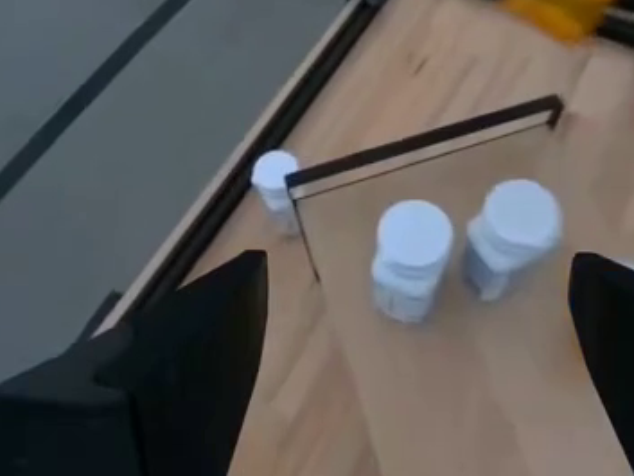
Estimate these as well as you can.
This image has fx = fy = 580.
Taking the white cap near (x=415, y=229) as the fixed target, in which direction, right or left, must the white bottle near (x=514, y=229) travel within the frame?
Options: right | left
left
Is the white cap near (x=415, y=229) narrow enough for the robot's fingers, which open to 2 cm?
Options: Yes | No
No
